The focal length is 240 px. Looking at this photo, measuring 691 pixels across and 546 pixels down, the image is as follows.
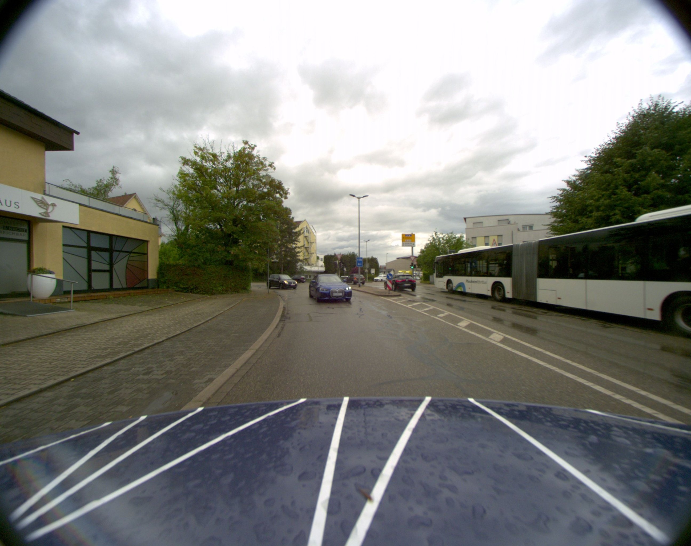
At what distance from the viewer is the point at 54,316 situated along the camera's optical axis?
7510 millimetres

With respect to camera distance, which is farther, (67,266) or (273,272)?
(273,272)

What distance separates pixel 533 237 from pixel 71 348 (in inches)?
2015

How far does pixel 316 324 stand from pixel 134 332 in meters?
4.93

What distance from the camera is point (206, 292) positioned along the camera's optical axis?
1471 cm

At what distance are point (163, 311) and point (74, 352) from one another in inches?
210

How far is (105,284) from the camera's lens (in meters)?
11.9

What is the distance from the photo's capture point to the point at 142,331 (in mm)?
6612

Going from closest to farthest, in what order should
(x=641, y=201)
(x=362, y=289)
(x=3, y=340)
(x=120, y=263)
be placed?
(x=3, y=340) < (x=641, y=201) < (x=120, y=263) < (x=362, y=289)

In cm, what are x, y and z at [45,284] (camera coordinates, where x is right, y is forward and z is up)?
(-1083, 871, -30)

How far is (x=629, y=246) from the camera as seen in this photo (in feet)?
27.0

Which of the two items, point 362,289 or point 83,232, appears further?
point 362,289

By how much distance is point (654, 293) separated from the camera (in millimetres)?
5801

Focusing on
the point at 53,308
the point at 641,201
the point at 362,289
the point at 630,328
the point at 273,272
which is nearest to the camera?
the point at 630,328

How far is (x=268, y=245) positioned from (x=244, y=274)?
2563 mm

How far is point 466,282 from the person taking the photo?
14827mm

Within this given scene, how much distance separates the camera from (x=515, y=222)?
142ft

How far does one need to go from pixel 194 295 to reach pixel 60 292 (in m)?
5.45

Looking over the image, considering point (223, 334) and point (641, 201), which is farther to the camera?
point (641, 201)

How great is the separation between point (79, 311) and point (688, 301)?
17.1 meters

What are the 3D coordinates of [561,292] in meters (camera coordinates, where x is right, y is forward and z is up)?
(7.45, 8.42, -0.59)

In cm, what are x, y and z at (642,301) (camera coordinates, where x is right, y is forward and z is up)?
(736, 604, -63)

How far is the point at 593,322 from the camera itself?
7443mm
